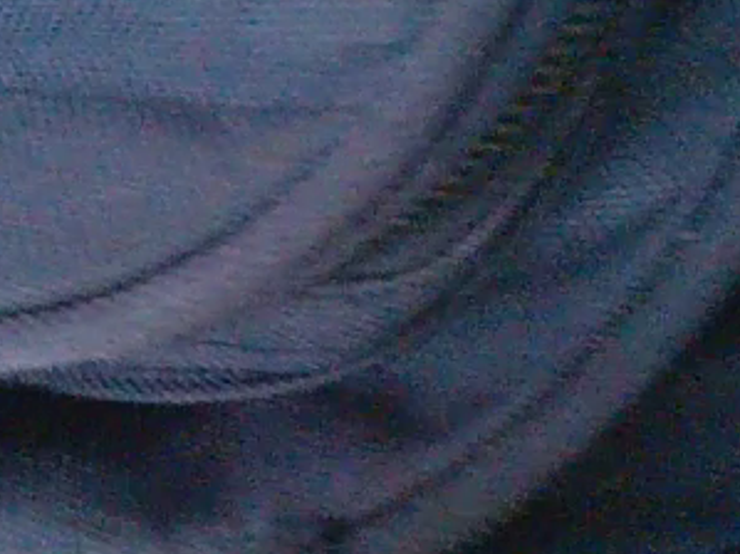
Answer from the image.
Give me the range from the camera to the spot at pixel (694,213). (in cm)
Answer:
The depth is 7.9 centimeters.
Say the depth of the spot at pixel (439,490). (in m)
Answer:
Estimated at 0.079 meters.
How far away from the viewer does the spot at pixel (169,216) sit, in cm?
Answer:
7.9 centimeters or so.
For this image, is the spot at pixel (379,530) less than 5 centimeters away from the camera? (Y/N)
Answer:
N.
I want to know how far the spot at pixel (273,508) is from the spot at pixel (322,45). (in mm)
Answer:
Roughly 38 millimeters.
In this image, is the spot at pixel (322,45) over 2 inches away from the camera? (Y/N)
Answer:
Y.
